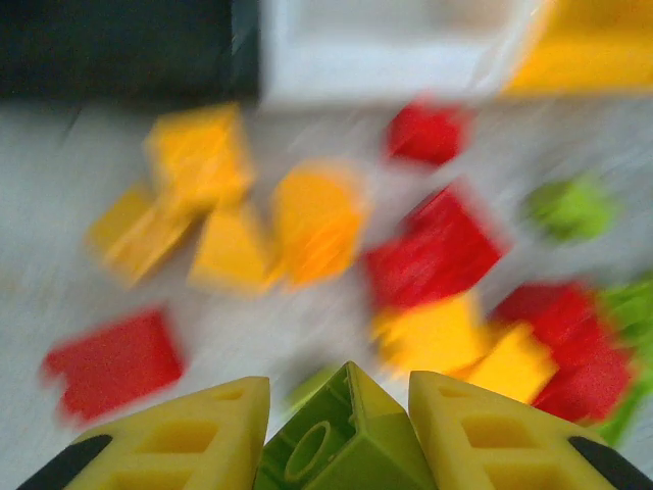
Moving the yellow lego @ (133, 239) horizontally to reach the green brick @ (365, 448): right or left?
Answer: right
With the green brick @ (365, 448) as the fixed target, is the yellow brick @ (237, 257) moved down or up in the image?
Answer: down
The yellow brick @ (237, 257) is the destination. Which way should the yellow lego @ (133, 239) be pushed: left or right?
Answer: right
